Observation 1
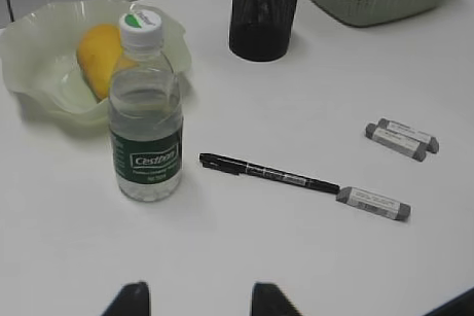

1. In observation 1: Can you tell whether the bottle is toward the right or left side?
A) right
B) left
B)
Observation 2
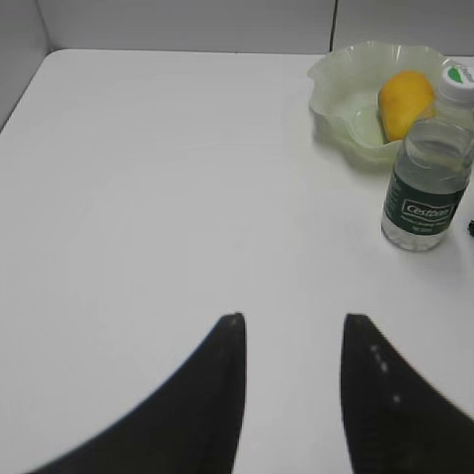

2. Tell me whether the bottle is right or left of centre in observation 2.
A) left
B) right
B)
